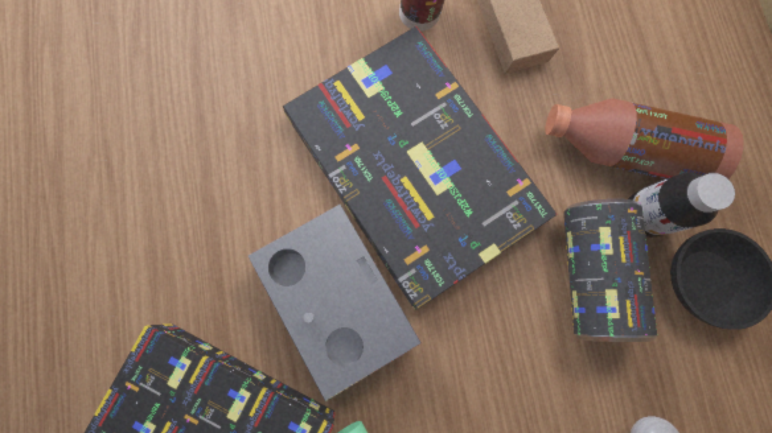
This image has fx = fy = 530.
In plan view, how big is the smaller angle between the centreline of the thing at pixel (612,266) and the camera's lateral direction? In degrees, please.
89

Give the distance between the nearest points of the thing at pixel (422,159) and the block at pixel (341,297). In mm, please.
9

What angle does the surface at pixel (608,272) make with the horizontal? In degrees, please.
25

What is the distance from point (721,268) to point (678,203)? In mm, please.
116

